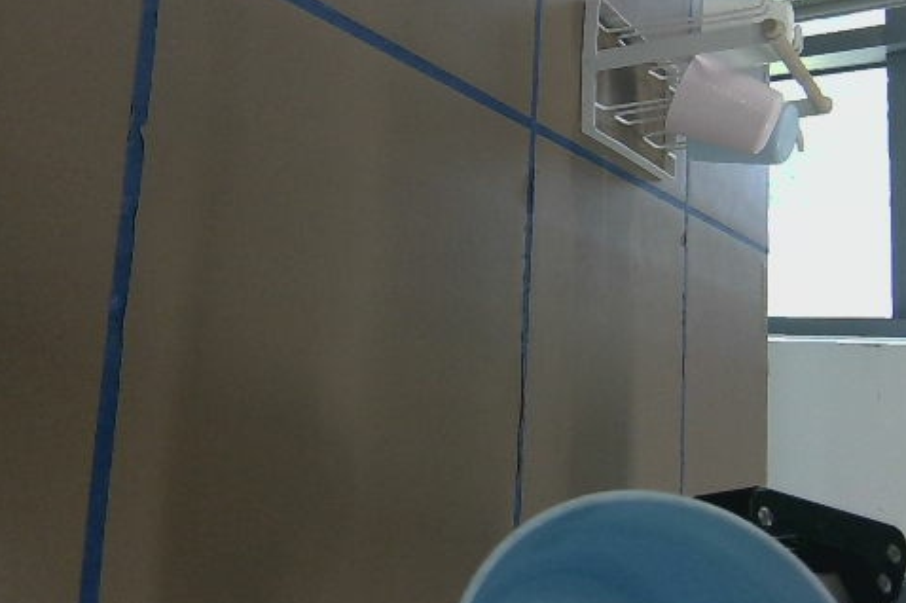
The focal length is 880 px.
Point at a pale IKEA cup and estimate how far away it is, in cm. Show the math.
Position in the image: (724, 109)
Edges: (678, 89), (771, 130)
Apparent span = sqrt((771 - 678)^2 + (130 - 89)^2) = 102 px
Real span: about 8.8 cm
Distance = focal length * real span / apparent span = 880 * 8.8 / 102 = 75.9 cm
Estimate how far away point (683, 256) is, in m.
1.058
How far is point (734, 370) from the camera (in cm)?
122.8
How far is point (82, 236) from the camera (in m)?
0.390
